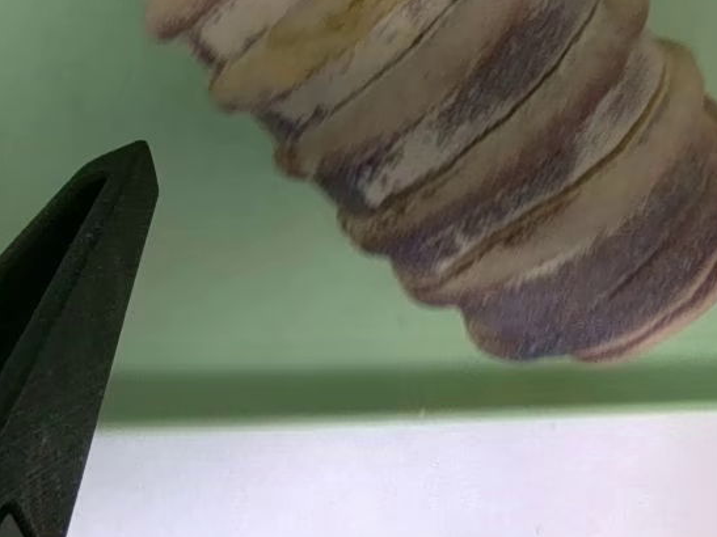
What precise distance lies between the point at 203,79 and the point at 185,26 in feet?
0.123

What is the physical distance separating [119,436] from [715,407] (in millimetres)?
145

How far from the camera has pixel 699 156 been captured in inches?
5.80

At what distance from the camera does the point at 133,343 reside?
0.193 meters

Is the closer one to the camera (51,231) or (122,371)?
(51,231)

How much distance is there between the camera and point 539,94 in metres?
0.131

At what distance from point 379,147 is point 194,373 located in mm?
86

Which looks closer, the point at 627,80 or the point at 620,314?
the point at 627,80

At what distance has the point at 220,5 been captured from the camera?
4.91 inches

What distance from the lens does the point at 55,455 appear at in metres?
0.088

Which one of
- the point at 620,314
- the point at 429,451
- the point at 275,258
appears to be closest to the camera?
the point at 620,314

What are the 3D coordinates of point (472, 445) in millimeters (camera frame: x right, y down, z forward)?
(29, 45, 218)

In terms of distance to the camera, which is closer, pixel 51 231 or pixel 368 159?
pixel 51 231

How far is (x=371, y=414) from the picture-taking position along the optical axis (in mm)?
201

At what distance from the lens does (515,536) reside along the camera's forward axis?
23.3cm

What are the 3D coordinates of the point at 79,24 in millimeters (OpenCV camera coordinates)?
(-53, -46, 161)

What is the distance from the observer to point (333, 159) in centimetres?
13.9

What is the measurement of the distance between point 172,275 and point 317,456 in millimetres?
60

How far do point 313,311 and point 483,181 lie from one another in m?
0.068

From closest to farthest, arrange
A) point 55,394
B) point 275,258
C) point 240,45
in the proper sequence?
1. point 55,394
2. point 240,45
3. point 275,258

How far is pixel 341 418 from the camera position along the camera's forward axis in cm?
20.0

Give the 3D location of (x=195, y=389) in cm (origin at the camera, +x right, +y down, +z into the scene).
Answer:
(-3.7, 2.7, 19.8)

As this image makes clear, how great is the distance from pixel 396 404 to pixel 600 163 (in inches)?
3.40
